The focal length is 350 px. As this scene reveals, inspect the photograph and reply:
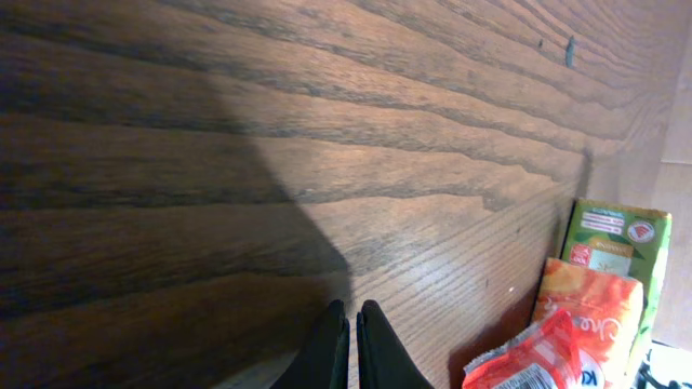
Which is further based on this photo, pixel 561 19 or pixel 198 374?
pixel 561 19

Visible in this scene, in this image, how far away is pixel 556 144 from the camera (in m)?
0.217

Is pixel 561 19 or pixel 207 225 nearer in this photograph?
pixel 207 225

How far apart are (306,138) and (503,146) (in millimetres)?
113

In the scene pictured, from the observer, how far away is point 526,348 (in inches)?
7.33

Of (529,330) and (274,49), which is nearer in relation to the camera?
(274,49)

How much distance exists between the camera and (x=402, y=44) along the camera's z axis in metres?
0.097

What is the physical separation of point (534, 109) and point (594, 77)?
12.0 centimetres

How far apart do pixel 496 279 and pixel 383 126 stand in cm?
12.7

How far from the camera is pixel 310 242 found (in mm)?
86

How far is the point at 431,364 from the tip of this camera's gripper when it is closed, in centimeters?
7.3

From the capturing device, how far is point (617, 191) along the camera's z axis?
1.383 ft

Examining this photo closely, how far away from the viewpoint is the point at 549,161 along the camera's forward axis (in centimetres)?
21.4

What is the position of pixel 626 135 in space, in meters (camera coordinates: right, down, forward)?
(0.329, -0.070, 0.411)

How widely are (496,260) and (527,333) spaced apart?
0.052 metres

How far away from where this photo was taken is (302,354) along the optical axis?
65 millimetres

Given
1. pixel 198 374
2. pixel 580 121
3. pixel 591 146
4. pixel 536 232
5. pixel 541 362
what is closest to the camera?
pixel 198 374

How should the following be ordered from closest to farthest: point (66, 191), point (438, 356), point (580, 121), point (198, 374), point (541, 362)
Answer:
point (66, 191), point (198, 374), point (438, 356), point (541, 362), point (580, 121)

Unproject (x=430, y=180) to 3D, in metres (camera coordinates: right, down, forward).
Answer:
(0.028, -0.005, 0.120)

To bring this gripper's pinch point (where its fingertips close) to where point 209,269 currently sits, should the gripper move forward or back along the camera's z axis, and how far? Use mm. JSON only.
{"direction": "back", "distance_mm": 27}

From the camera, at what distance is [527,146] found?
180 millimetres

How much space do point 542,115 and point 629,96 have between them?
28.3 cm

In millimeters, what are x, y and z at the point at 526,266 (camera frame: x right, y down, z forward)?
(110, 44, 217)

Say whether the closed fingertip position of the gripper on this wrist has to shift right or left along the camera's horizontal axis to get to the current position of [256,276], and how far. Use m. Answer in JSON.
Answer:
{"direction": "left", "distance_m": 0.019}

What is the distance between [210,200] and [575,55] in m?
0.237

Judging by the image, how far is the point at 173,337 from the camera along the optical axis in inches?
2.58

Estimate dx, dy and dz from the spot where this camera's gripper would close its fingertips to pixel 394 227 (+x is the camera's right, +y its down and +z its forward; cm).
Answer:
(1.5, -2.4, 1.5)
